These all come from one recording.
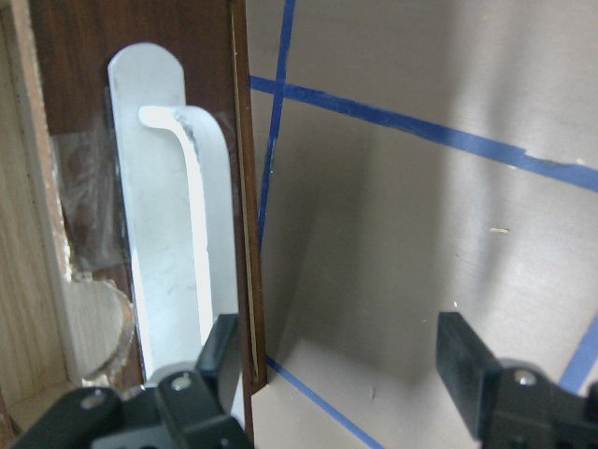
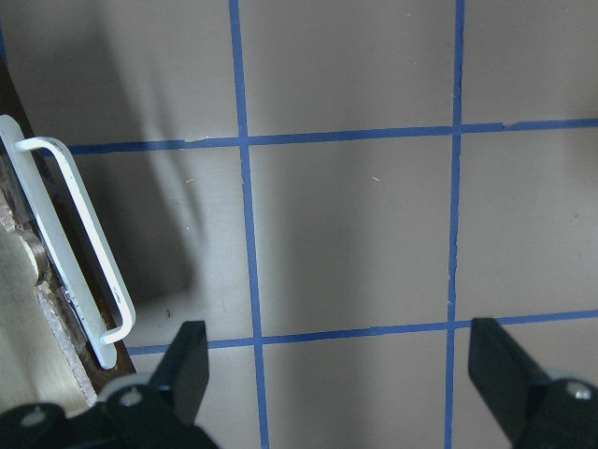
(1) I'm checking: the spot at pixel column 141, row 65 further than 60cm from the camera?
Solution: no
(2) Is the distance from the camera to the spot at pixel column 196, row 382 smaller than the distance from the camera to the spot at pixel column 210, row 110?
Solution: yes
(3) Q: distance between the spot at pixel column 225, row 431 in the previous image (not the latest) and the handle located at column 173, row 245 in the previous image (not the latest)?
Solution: 9.7cm
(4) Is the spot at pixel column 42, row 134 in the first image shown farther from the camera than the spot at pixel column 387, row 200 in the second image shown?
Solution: no
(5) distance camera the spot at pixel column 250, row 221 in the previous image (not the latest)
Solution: 35.2cm
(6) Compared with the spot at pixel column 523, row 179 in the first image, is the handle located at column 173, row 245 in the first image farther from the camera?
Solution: no
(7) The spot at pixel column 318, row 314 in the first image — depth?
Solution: 34.1cm
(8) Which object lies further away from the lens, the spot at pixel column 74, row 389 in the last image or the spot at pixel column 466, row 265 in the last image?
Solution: the spot at pixel column 466, row 265 in the last image
